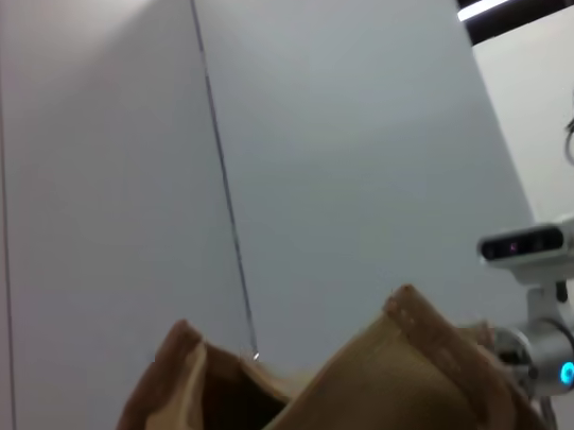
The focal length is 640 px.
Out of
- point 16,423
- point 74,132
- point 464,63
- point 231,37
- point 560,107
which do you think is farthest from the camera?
point 560,107

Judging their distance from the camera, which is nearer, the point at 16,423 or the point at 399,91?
the point at 16,423

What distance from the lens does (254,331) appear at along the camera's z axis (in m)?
0.93

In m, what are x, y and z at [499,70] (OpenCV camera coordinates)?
(0.935, -0.637, 2.873)

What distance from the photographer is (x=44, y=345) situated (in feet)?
2.03

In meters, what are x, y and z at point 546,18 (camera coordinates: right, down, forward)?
(1.137, -0.861, 2.860)

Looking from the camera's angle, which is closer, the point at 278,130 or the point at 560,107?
the point at 278,130

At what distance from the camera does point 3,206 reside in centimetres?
62.8

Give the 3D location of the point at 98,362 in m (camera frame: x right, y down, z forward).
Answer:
(-0.196, 0.153, 0.675)

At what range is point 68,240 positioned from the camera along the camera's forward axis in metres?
0.69

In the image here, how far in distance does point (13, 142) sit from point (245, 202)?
0.39m

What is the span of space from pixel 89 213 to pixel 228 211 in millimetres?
287

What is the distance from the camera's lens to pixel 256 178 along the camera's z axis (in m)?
0.98

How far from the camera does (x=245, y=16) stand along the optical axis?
3.448 feet

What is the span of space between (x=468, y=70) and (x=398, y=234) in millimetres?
240

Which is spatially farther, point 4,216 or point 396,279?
point 396,279

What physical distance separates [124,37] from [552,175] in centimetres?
216.2

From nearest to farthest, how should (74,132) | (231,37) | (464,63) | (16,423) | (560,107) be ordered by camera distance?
(16,423) → (74,132) → (464,63) → (231,37) → (560,107)

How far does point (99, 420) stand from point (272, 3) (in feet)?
2.25

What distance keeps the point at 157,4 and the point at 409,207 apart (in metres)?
0.50

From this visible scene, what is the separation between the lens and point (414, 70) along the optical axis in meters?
0.91

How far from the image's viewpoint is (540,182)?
2642 millimetres

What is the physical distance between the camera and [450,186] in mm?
854
